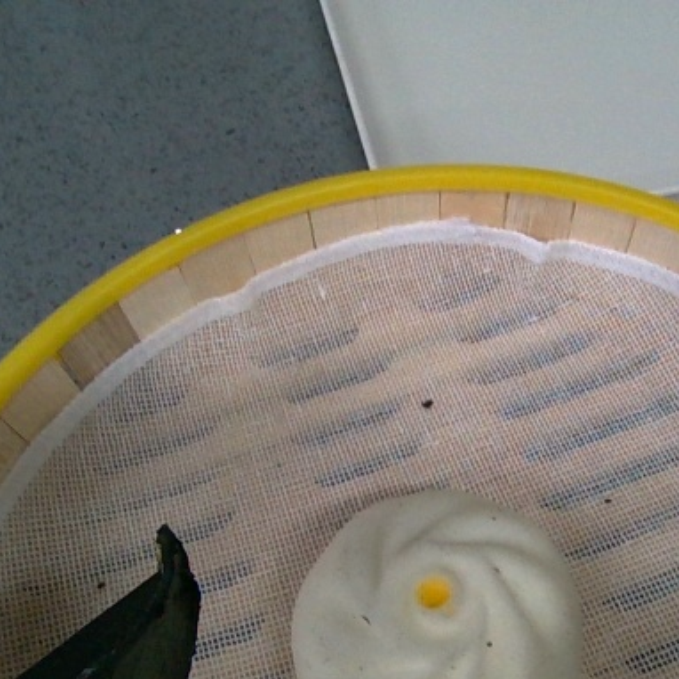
> Looking through the wrist camera, do I go up or down to face the yellow-rimmed steamer basket seen at 70,311 head-on?
Up, toward the yellow-rimmed steamer basket seen at 70,311.
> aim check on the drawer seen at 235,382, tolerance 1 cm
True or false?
No drawer in view, so I can't say.
